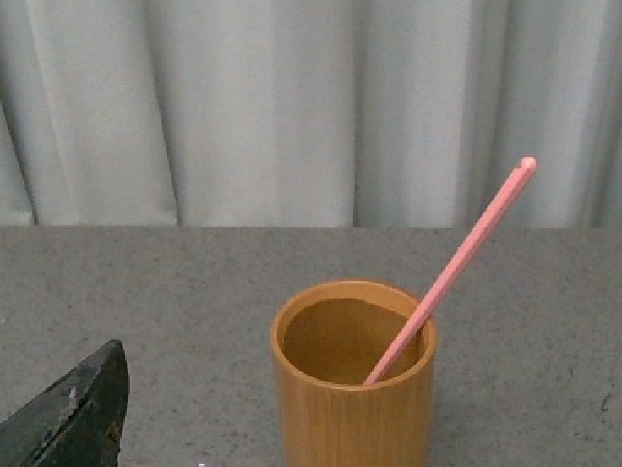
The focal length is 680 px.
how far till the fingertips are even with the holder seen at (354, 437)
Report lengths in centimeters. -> 14.4 cm
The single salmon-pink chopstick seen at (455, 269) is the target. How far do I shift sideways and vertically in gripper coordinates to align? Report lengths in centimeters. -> Right by 4.7 cm / down by 11.5 cm
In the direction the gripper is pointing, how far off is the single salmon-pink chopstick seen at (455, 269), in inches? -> 7.3 in
